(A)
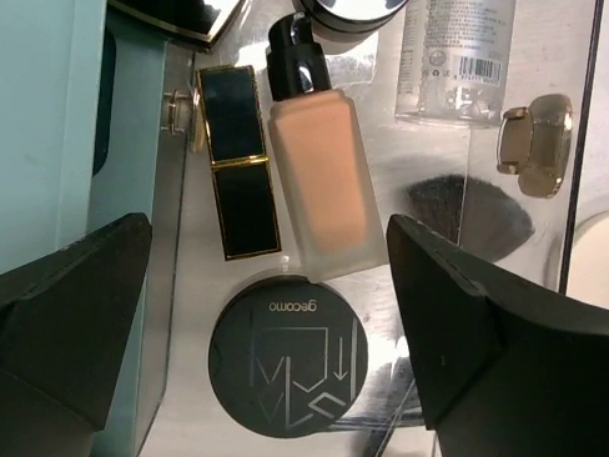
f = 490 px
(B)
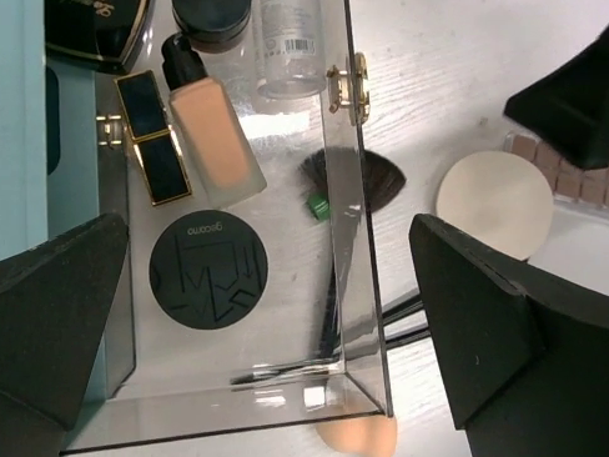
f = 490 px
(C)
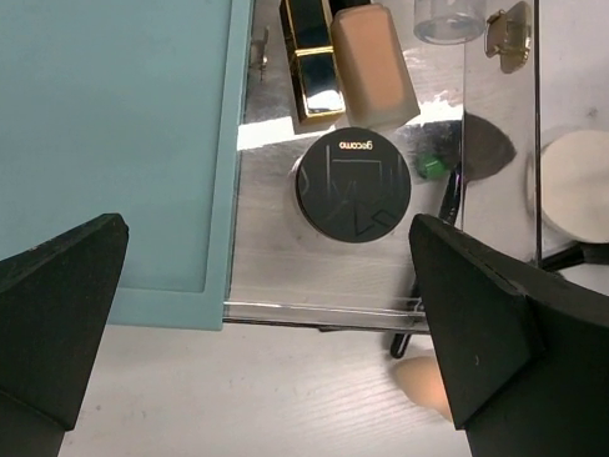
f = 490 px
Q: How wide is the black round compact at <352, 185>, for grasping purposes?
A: 63 millimeters.
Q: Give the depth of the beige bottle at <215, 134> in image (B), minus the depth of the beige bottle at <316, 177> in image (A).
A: 81 millimeters.
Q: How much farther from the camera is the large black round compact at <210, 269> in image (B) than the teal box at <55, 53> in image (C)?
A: 46 millimeters.
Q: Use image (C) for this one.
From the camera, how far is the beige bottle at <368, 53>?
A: 269 millimeters.
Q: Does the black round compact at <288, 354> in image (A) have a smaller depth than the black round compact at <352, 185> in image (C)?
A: Yes.
